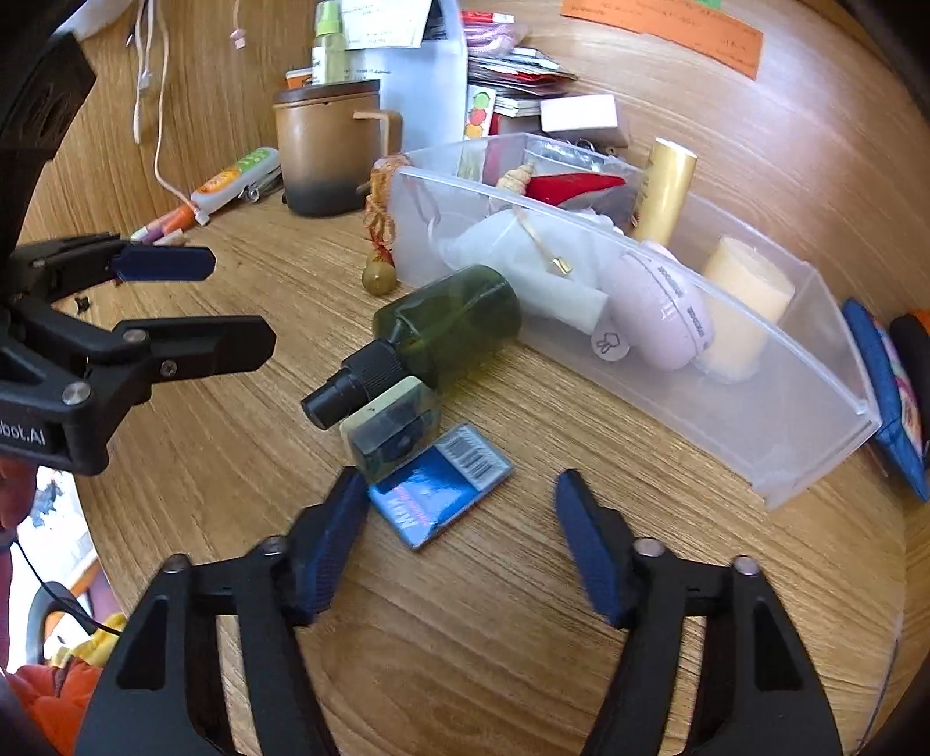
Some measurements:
### Answer farther or closer: relative to the camera, which way must the blue packet at [424, 494] move to reach the brown mug at [331, 145]?
farther

### Should the blue packet at [424, 494] go down or up in the frame in order to reach the brown mug at [331, 145]?
up

### Estimate the width of the blue packet at [424, 494]: is it above 0.05 meters? Reply YES or NO.
NO

